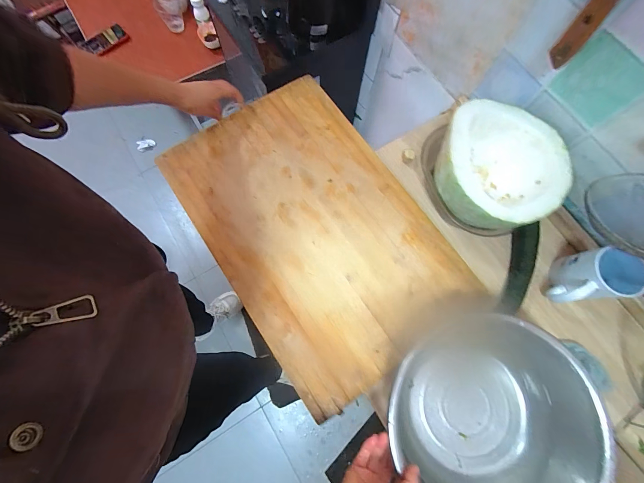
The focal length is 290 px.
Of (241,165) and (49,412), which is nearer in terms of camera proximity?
(49,412)

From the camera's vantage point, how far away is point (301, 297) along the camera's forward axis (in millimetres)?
493

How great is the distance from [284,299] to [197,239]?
0.921 metres

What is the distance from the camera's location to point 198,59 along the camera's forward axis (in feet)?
3.331

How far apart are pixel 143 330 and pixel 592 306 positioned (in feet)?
2.208

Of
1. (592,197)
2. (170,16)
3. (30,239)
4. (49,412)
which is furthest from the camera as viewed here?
(170,16)

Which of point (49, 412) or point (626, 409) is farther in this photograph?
point (626, 409)

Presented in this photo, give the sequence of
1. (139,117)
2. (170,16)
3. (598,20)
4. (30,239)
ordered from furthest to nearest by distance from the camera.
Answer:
(139,117) > (170,16) > (598,20) > (30,239)

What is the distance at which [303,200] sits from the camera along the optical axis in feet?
1.767

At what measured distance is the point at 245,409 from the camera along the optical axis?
1105 millimetres

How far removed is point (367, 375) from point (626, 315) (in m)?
0.480

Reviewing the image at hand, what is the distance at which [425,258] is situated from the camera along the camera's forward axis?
51.6 cm

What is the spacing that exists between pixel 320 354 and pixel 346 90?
1029 millimetres

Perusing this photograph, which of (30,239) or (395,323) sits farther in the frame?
(395,323)

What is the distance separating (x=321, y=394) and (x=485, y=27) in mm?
687

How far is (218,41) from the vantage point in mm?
924

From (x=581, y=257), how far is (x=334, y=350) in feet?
1.454

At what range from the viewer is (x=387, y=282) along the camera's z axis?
1.645 feet

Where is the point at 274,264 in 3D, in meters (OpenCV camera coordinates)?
(-0.083, 0.041, 0.504)

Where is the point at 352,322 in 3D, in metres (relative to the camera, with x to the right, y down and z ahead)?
(0.050, 0.137, 0.483)

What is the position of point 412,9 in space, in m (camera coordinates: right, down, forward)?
(0.191, -0.488, 0.607)

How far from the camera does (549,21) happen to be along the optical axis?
422 millimetres

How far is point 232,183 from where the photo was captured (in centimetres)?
53.6
